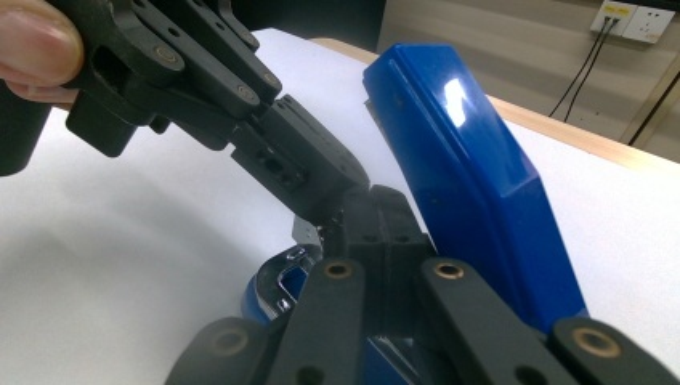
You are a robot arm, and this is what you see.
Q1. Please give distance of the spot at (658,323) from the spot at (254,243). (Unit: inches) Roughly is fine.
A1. 7 in

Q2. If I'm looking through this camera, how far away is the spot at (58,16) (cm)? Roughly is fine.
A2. 8 cm

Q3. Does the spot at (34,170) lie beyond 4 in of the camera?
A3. Yes

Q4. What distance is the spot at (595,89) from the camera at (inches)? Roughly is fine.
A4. 44 in

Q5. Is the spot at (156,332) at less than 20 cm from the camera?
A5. Yes

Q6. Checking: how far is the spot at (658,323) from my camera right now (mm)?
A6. 148 mm

